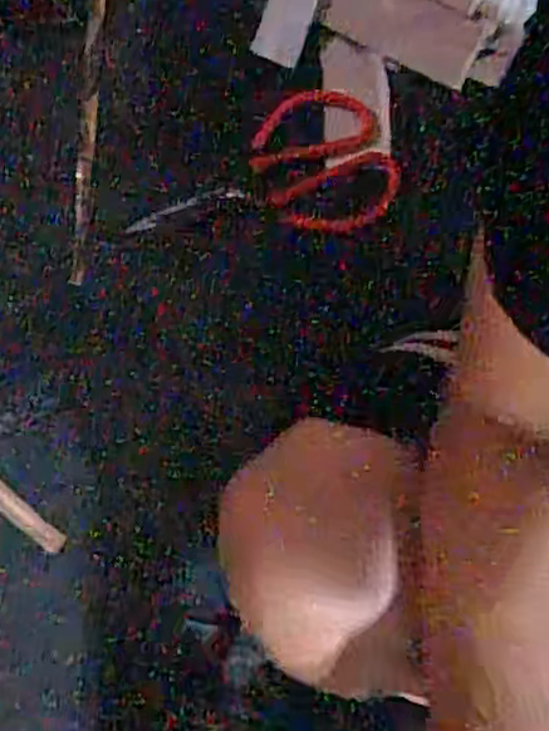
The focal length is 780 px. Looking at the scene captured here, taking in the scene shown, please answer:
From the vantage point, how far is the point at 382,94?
2.033ft

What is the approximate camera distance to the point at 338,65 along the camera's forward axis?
2.037ft

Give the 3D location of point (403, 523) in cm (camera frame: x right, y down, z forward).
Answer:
(7.9, 9.4, 52.6)

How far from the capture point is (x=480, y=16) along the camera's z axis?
0.629 metres

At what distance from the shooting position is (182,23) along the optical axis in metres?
0.602

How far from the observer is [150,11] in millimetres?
594

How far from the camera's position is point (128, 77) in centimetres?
60.8

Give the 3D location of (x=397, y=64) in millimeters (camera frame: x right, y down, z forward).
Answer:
(100, -247, 624)

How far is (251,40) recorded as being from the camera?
61.7 cm

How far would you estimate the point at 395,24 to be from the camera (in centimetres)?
62.0

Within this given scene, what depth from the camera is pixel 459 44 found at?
0.629m

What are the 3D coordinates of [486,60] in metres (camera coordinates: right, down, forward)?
(0.173, -0.252, 0.635)
